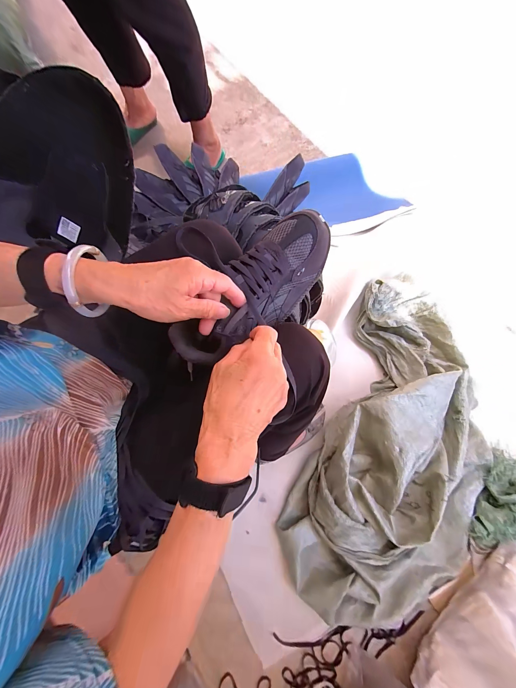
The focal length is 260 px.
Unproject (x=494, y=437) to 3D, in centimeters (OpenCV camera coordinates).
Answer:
(70.0, 27.7, 75.7)

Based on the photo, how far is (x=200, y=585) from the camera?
0.662 ft

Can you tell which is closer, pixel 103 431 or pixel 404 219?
pixel 103 431

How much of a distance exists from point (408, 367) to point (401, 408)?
15.0 centimetres

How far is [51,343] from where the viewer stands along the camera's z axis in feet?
1.106

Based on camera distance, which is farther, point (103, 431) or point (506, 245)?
point (506, 245)

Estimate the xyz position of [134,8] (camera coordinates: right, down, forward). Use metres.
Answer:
(-0.239, -0.649, 0.495)

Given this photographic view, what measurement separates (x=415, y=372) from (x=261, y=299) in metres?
0.550

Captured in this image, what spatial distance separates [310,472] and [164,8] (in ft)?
3.504

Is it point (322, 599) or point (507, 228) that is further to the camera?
point (507, 228)

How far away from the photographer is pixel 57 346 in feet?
1.114

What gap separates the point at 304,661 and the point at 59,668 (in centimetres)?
73.9

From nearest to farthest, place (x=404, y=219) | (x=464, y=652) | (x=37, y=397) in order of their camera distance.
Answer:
(x=37, y=397)
(x=464, y=652)
(x=404, y=219)

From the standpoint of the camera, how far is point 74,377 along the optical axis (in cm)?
31.7

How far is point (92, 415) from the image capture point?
30.4cm

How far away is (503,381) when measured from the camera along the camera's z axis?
811 millimetres

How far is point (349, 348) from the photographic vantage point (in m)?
0.758

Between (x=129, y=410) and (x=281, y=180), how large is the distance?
2.120 ft

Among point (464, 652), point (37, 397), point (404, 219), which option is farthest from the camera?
point (404, 219)

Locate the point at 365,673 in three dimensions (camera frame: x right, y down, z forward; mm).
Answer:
(255, 780, 606)

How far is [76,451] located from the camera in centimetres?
26.7

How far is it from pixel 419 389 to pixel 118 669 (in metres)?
0.646

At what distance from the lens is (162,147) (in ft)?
2.189
